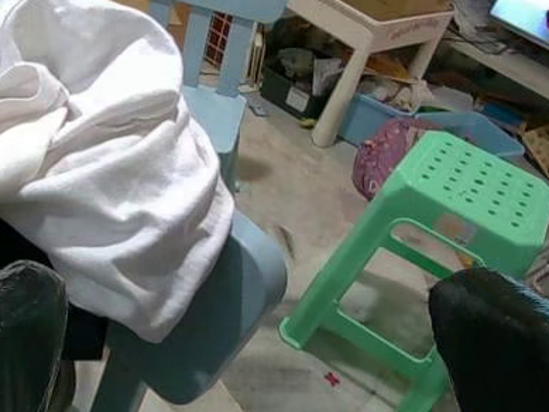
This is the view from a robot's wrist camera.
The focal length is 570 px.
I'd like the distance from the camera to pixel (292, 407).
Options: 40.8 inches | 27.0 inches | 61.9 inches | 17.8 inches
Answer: 40.8 inches
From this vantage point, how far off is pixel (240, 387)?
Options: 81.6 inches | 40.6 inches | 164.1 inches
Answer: 40.6 inches
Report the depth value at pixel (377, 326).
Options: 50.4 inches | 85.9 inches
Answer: 50.4 inches
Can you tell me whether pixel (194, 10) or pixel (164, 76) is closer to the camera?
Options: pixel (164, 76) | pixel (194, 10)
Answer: pixel (164, 76)
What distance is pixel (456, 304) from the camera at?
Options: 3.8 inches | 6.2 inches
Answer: 3.8 inches
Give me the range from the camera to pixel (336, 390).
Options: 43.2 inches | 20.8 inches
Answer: 43.2 inches
